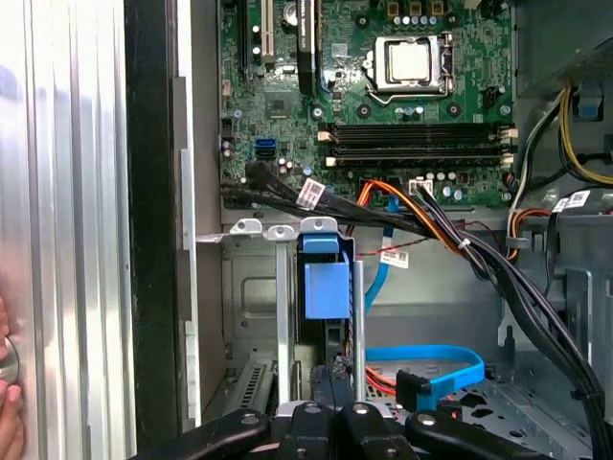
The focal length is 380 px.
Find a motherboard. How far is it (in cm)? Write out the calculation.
Location: (346, 93)
Endpoints: (221, 103), (512, 103)
Size in pixels = 512 − 221 = 291 px
Actual size ≈ 24.4 cm
Distance from the camera = focal length × actual size ÷ size in pixels = 380 × 24.4 ÷ 291 = 31.9 cm
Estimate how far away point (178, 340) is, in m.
0.166
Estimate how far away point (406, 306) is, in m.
0.338
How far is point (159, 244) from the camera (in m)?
0.162
